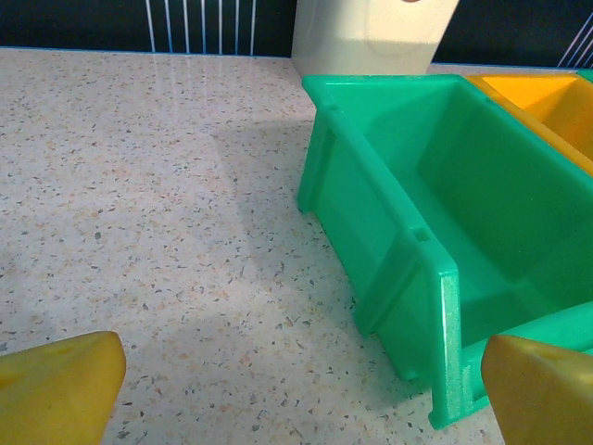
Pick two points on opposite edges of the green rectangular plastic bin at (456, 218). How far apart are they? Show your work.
Actual span ≈ 13.1 cm
Edge pixels: (345, 266), (566, 158)
Span in the image = sqrt((566 - 345)^2 + (266 - 158)^2) = 246 px
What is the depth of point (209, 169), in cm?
26.2
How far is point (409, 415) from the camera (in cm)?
16.6
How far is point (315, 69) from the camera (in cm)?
35.2
